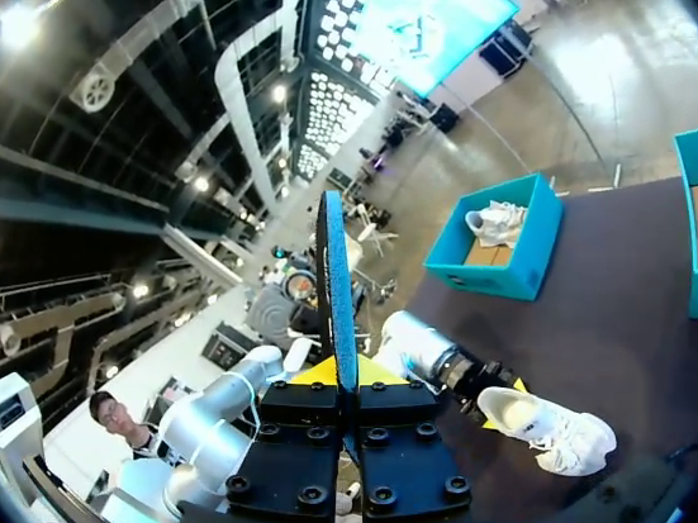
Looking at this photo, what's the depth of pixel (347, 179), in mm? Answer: That's 7048 millimeters.
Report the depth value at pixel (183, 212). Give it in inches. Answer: Depth: 237.2 inches.
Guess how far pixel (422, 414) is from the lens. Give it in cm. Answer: Close to 7.4 centimeters.
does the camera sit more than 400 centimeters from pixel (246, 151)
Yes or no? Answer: Yes
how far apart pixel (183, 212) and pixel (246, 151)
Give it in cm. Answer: Just about 238.1 centimeters.
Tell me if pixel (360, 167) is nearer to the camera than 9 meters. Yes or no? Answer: Yes
